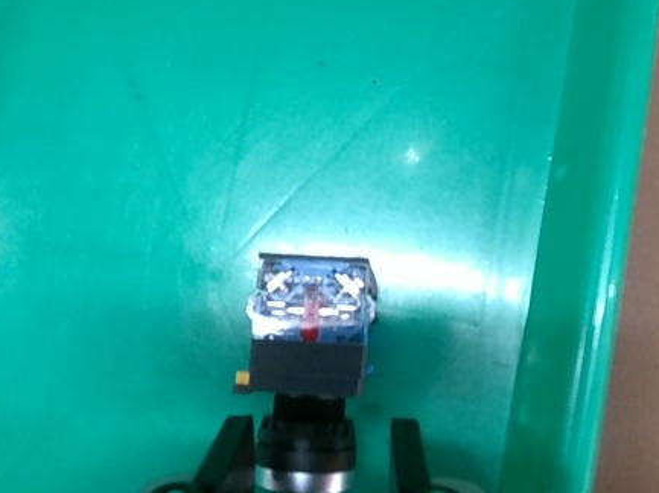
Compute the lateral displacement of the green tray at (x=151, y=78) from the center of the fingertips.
About 0.064 m left, I think.
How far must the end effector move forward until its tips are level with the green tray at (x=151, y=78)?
0.059 m more.
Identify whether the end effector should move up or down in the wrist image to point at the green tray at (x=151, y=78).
Up, in the image.
